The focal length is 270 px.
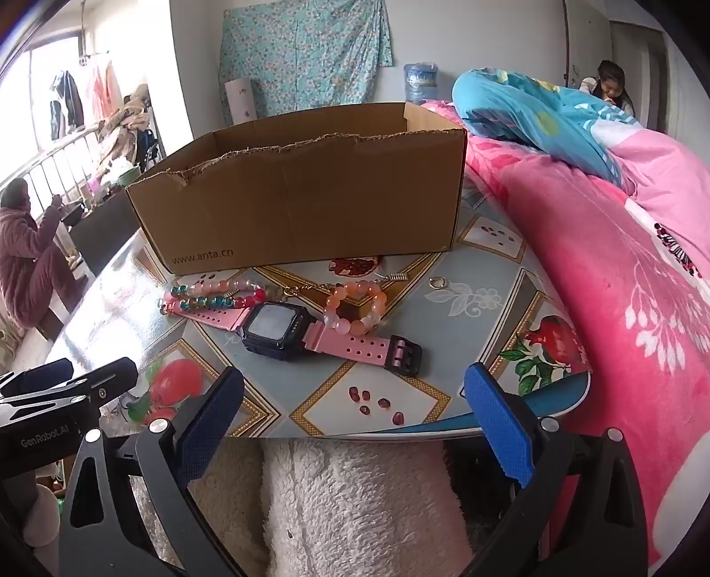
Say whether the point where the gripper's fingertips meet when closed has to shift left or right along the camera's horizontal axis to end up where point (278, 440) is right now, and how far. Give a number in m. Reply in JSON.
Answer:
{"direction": "left", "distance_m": 0.046}

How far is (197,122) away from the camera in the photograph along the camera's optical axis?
140.4 centimetres

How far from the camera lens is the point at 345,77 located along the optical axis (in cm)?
158.5

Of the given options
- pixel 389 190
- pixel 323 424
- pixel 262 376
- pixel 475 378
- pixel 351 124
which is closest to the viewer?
pixel 475 378

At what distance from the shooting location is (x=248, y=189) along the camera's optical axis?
0.19 m

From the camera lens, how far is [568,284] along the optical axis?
0.21 meters

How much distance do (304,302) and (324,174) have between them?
0.10m

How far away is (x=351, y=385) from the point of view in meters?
0.16

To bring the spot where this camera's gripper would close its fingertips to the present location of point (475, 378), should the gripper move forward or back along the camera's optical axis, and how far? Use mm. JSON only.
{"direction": "back", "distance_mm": 30}

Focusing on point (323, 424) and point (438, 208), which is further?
point (438, 208)

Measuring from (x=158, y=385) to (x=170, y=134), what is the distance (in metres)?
2.02

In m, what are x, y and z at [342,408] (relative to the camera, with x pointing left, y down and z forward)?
(0.006, 0.067, 0.150)

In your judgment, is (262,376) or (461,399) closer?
(461,399)

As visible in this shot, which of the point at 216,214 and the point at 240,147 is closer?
the point at 216,214

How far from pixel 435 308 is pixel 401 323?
3.0 cm

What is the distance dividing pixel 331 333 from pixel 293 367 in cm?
3.4

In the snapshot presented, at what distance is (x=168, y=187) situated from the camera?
0.596 ft

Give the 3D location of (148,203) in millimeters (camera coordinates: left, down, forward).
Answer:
(187, -83, 191)

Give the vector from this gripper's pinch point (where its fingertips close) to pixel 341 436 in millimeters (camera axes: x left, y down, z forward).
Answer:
(7, 44, 10)

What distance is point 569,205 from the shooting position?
0.793 feet

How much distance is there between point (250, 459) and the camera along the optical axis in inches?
5.64

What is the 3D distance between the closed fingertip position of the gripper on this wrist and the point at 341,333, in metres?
0.05

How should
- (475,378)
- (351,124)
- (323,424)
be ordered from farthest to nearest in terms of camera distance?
(351,124) > (323,424) > (475,378)

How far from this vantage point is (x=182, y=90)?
45.21 inches

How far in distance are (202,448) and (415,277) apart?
196 mm

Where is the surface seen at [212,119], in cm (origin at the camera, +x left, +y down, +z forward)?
(105.3, -131.6, 156.2)

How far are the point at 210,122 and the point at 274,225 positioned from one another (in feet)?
6.75
